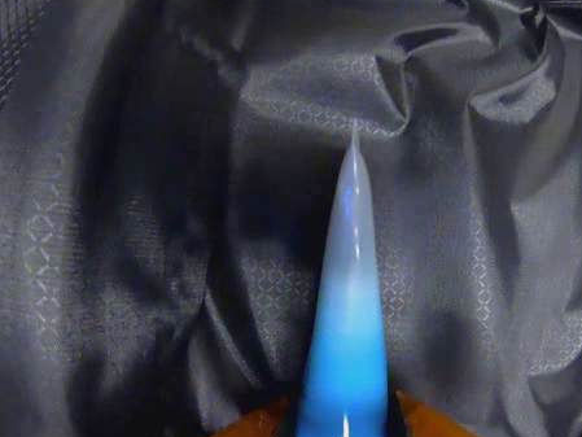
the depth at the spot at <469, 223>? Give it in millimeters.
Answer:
approx. 140 millimeters
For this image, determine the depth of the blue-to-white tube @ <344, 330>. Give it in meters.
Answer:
approx. 0.121 meters
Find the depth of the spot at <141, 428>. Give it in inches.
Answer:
approx. 3.8 inches
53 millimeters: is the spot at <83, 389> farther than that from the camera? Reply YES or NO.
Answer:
YES
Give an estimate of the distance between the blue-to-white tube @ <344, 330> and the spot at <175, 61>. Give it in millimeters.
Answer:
approx. 102 millimeters
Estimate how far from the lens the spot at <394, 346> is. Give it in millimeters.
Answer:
approx. 134 millimeters
